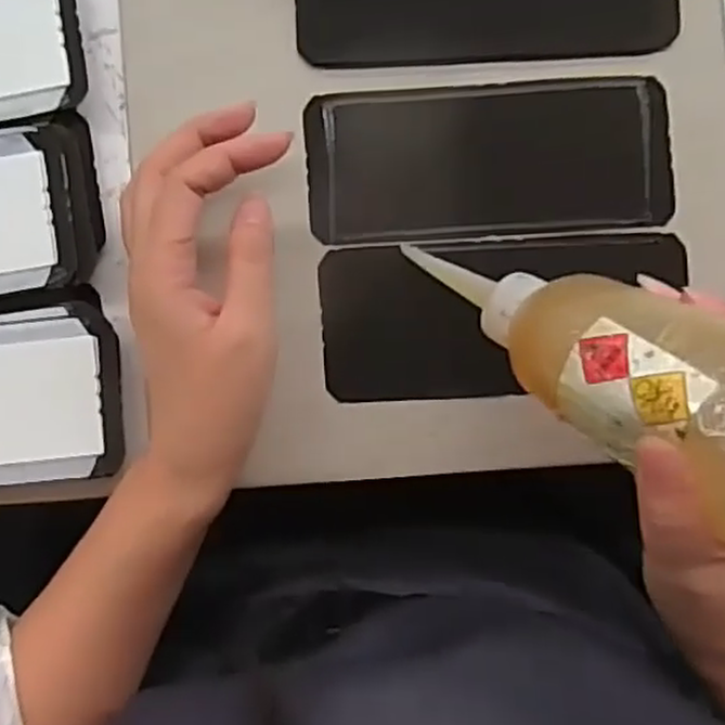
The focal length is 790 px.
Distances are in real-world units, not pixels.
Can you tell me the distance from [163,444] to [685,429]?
0.603ft

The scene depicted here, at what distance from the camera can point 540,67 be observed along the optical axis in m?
0.38

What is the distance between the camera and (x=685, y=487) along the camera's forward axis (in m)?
0.27

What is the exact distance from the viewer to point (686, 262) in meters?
0.38

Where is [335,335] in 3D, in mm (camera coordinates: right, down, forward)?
(-15, -14, 366)

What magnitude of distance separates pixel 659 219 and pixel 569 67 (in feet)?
0.27

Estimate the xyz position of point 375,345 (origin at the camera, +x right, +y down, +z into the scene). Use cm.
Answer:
(0.3, -1.0, 36.4)

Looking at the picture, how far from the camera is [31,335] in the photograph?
33.2cm

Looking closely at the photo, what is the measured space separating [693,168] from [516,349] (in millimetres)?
139

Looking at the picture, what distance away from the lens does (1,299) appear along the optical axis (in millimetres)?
334

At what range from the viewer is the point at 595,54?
1.246ft

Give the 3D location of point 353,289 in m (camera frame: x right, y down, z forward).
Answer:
(-0.006, -0.035, 0.365)

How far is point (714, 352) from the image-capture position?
262mm

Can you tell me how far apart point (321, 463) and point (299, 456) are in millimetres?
10

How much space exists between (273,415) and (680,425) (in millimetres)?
167

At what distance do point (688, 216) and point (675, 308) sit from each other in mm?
118

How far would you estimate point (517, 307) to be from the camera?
318 mm

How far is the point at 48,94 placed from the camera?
0.33 meters
